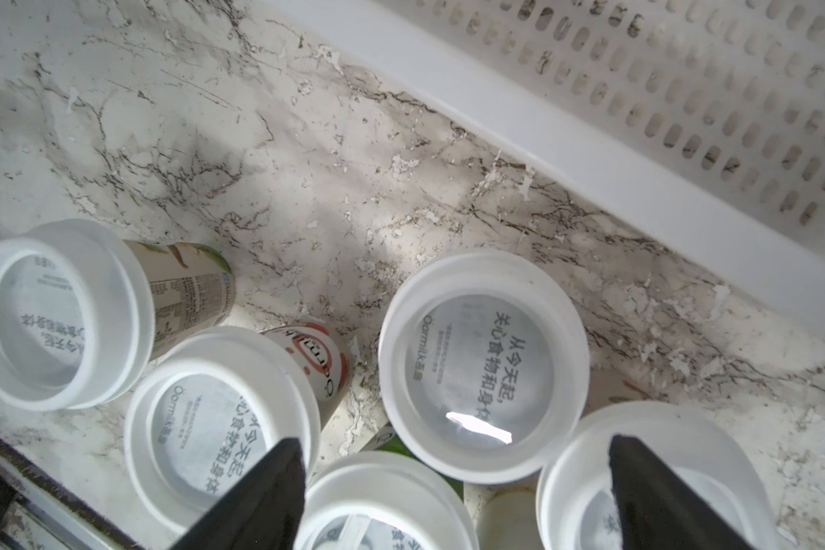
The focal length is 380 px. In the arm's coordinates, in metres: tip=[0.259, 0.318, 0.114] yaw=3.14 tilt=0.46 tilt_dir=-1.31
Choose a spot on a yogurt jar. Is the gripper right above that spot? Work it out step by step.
Yogurt jar: at (481, 352)
Where the gripper would land: (463, 407)
Gap right in the picture ≈ 0.006 m
Gap up in the picture ≈ 0.018 m
Picture right, in the arm's axes = (cos(yaw), sin(yaw)) = (cos(3.14), sin(3.14)) = (-1.000, 0.002)
Picture up, in the arm's axes = (-sin(yaw), cos(yaw)) = (-0.002, -1.000)
Move = gap right × picture right + gap up × picture up = 0.006 × (-1.000, 0.002) + 0.018 × (-0.002, -1.000) = (-0.006, -0.018) m
Goal = tip + move = (0.259, 0.318) + (-0.006, -0.018) = (0.253, 0.300) m
Length of the move = √((-0.006)² + (-0.018)²) = 0.019 m
Lined up (within 0.02 m)? 0.019 < 0.02, so yes
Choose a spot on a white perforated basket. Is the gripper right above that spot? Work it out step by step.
White perforated basket: at (736, 66)
Where the gripper would land: (463, 407)
Gap right in the picture ≈ 0.116 m
Gap up in the picture ≈ 0.124 m
Picture right, in the arm's axes = (cos(yaw), sin(yaw)) = (cos(3.14), sin(3.14)) = (-1.000, 0.002)
Picture up, in the arm's axes = (-sin(yaw), cos(yaw)) = (-0.002, -1.000)
Move = gap right × picture right + gap up × picture up = 0.116 × (-1.000, 0.002) + 0.124 × (-0.002, -1.000) = (-0.116, -0.124) m
Goal = tip + move = (0.259, 0.318) + (-0.116, -0.124) = (0.143, 0.194) m
Length of the move = √((-0.116)² + (-0.124)²) = 0.170 m
Lined up (within 0.02 m)? 0.170 ≥ 0.02, so no
